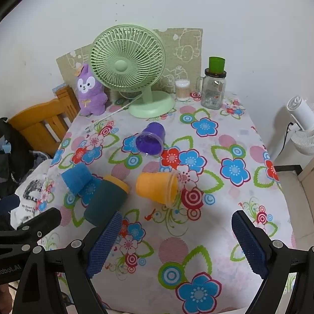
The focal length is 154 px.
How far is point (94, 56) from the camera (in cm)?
28.1
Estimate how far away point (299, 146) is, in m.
0.540
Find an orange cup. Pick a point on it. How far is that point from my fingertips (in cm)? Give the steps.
Where the fingertips would meet: pixel (177, 212), depth ≈ 12.9 cm
Orange cup: pixel (157, 187), depth ≈ 28.5 cm
Forward = object depth - fingertip depth = 28.5 - 12.9 = 15.6 cm
Right of the fingertips ≈ -3.6 cm
Down from the fingertips ≈ -0.4 cm
Straight-line distance = sqrt(forward^2 + right^2 + down^2) = sqrt(15.6^2 + (-3.6)^2 + (-0.4)^2) = 16.0 cm
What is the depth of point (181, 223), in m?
0.305
